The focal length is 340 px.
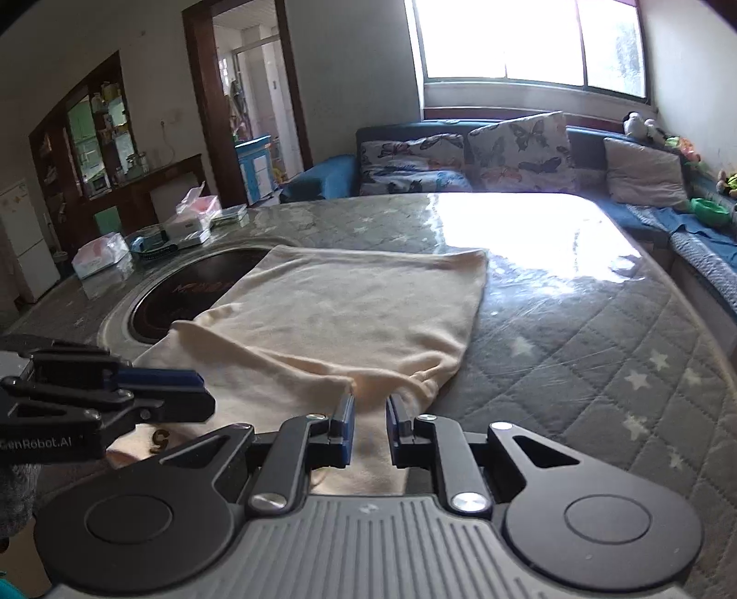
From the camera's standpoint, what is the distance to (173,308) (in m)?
0.390

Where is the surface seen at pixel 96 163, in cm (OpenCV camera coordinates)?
(-360.3, -206.8, 304.6)

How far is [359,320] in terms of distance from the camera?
0.992 feet

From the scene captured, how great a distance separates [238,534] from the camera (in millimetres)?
46

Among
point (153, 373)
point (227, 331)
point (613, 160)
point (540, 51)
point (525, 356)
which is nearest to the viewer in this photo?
point (153, 373)

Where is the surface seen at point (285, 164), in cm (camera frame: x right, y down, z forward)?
(-109.6, -204.8, 405.2)

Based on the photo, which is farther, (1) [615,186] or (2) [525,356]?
(1) [615,186]

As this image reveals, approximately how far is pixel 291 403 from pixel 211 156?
264.9 cm

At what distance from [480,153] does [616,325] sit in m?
1.778

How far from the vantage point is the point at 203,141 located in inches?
84.22

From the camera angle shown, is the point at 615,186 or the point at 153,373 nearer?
the point at 153,373

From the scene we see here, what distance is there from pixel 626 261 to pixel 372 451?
38.0 cm

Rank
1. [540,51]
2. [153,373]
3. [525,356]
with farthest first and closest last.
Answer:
[540,51] → [525,356] → [153,373]

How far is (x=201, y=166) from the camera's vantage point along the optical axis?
2259 millimetres

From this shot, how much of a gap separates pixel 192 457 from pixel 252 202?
3.518 metres

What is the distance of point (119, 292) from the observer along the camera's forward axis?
465 mm

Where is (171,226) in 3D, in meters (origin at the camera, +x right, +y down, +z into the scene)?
(-0.393, -0.187, 0.579)

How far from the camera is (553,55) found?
1.802 m

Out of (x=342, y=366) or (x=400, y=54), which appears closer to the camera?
(x=342, y=366)

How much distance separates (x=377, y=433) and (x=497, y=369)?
0.328ft

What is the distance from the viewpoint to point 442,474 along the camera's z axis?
70 millimetres

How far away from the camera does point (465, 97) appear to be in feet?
7.003

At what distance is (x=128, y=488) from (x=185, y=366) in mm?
245
